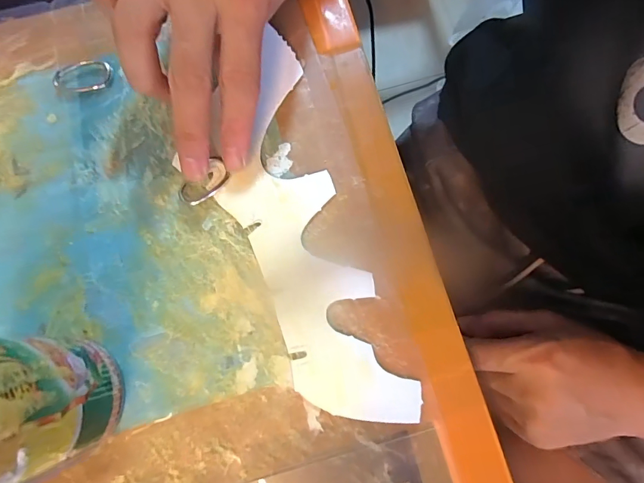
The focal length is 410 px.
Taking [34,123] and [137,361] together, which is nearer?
[137,361]

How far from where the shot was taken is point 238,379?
0.713 ft

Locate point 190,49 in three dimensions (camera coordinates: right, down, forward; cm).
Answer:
(-6.1, -8.9, 19.0)

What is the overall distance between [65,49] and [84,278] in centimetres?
14.3

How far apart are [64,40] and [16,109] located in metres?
0.052

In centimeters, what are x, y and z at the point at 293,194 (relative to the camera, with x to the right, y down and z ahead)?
(-1.6, -2.7, 23.5)

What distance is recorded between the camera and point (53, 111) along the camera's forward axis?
24.7 centimetres

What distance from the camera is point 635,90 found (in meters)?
0.227

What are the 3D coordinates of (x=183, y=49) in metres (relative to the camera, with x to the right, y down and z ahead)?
(-0.064, -0.089, 0.190)

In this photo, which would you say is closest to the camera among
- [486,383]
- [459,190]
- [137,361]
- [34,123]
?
[137,361]

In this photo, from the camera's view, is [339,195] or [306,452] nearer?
[306,452]

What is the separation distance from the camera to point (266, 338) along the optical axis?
22.1 centimetres

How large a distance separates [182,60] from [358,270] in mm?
137

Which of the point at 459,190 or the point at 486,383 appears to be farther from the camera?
the point at 459,190

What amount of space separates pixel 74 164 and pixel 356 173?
16.6 centimetres

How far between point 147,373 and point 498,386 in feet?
0.725

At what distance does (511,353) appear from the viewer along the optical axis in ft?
0.848

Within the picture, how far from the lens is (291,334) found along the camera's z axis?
21.8 centimetres

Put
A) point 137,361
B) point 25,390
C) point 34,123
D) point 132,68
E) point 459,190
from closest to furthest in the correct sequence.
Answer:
1. point 25,390
2. point 132,68
3. point 137,361
4. point 34,123
5. point 459,190

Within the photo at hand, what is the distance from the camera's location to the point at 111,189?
237mm

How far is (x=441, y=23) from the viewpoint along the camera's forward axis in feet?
3.725

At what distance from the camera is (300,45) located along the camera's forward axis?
25.3 cm

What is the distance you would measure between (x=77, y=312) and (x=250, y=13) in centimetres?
18.1
